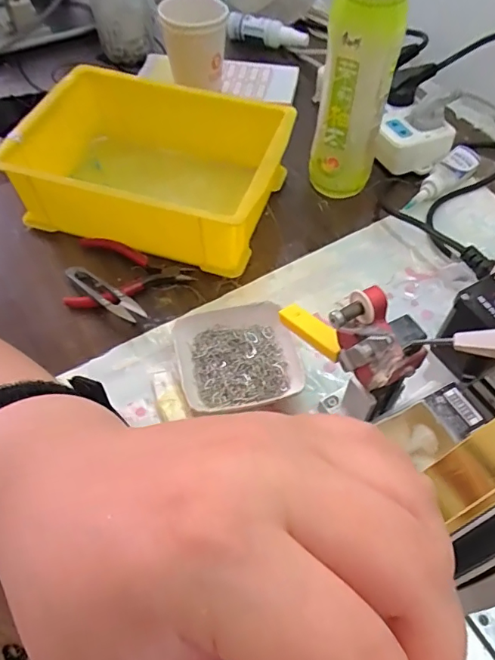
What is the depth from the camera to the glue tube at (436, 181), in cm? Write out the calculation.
Edge pixels: (403, 211), (470, 148)
Actual span across the line of sight ≈ 10.0 cm
Span in pixels = √((470 - 403)² + (211 - 148)²) = 92 px
Focal length ≈ 480 px
Depth = focal length · actual span / span in pixels = 480 · 10.0 / 92 = 52.2 cm
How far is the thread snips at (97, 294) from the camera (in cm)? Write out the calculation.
Edge pixels: (68, 268), (147, 321)
Actual span across the line of sight ≈ 8.6 cm
Span in pixels = √((147 - 68)² + (321 - 268)²) = 95 px
Depth = focal length · actual span / span in pixels = 480 · 8.6 / 95 = 43.5 cm
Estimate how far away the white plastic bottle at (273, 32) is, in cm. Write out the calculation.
Edge pixels: (227, 25), (309, 42)
Actual span across the line of sight ≈ 11.6 cm
Span in pixels = √((309 - 227)² + (42 - 25)²) = 84 px
Depth = focal length · actual span / span in pixels = 480 · 11.6 / 84 = 66.3 cm
